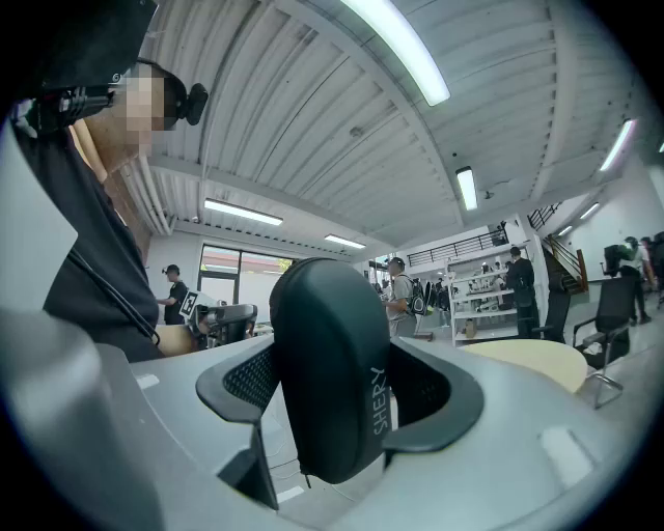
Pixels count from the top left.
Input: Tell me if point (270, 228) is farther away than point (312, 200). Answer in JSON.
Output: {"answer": true}
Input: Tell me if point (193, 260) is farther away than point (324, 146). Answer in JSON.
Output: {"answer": true}
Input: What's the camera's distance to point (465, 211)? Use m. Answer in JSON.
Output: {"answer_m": 2.79}
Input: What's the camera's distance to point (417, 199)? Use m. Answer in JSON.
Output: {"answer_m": 2.56}
